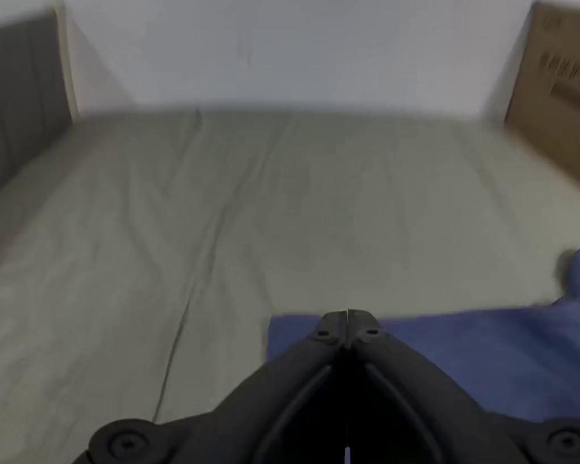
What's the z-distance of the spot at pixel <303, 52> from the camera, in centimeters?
Roughly 81.3 centimeters.
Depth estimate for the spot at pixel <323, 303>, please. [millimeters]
The depth is 377 millimeters.
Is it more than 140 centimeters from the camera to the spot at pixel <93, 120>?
No
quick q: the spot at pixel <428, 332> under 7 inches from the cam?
No
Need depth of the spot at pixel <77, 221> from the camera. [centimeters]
About 47.1 centimeters from the camera.
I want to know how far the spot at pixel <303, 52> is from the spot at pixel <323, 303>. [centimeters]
Roughly 73.4 centimeters in a straight line.
